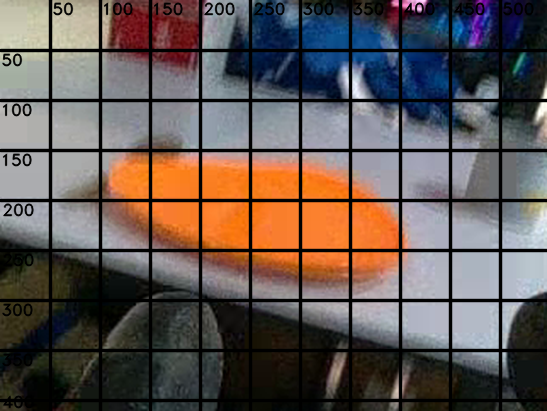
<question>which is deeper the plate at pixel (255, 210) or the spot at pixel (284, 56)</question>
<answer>The spot at pixel (284, 56).</answer>
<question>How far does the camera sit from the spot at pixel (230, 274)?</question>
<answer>42.4 cm.</answer>
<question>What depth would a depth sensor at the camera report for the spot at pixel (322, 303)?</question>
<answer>41.5 cm.</answer>
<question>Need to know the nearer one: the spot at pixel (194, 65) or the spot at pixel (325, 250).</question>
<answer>The spot at pixel (325, 250).</answer>
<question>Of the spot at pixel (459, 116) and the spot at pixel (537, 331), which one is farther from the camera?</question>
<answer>The spot at pixel (459, 116).</answer>
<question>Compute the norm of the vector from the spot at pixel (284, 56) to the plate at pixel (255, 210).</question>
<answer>67.3 cm.</answer>
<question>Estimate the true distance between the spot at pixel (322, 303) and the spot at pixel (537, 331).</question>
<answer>32.4 cm.</answer>
